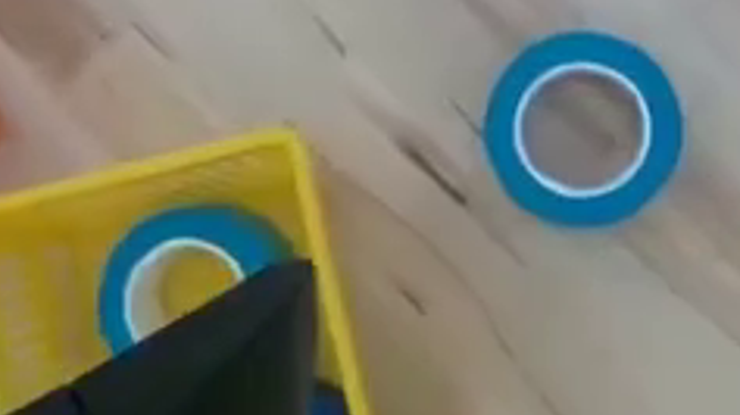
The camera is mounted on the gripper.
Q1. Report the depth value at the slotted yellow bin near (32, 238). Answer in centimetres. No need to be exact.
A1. 32 centimetres.

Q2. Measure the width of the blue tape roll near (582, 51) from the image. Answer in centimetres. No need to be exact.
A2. 6 centimetres.

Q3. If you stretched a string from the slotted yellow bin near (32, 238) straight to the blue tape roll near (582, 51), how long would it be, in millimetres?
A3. 186 millimetres.

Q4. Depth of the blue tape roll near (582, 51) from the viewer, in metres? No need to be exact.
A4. 0.31 metres.

